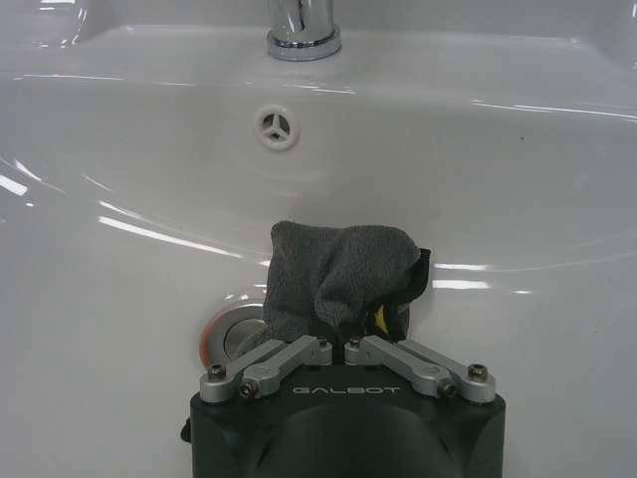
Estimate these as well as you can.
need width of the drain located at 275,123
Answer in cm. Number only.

2.6

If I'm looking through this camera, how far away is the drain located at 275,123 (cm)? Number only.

23.2

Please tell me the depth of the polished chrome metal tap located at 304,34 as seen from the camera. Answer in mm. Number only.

239

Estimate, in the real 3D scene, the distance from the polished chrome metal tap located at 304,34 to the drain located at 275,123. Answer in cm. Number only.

6.2

